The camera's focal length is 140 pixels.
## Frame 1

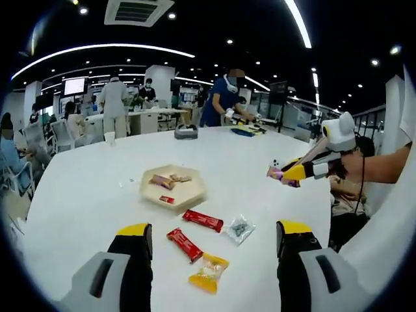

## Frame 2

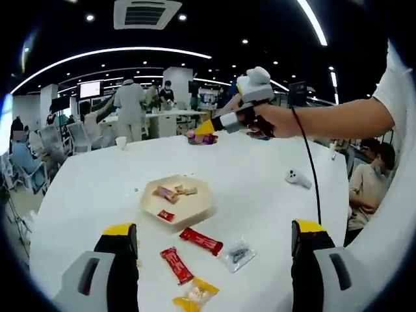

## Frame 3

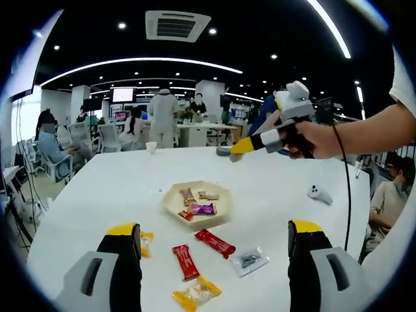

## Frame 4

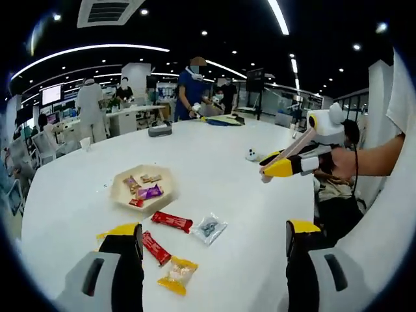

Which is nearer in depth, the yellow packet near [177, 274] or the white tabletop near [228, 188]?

the yellow packet

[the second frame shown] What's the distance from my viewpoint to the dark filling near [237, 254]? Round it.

about 23 centimetres

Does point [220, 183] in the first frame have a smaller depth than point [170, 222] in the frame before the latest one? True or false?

false

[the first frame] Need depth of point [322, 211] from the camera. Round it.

about 35 centimetres

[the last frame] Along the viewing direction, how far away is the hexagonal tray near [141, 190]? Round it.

about 35 centimetres

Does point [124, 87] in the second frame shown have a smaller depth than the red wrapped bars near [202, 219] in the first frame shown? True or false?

false

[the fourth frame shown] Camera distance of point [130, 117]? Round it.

about 235 centimetres

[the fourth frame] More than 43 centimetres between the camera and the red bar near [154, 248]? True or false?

false

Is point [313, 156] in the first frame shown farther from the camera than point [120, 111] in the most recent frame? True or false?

false

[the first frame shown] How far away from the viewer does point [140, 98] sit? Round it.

about 265 centimetres

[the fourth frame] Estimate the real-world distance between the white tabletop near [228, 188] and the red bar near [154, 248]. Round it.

about 28 centimetres

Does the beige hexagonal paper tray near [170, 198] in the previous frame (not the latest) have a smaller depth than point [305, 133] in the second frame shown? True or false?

false

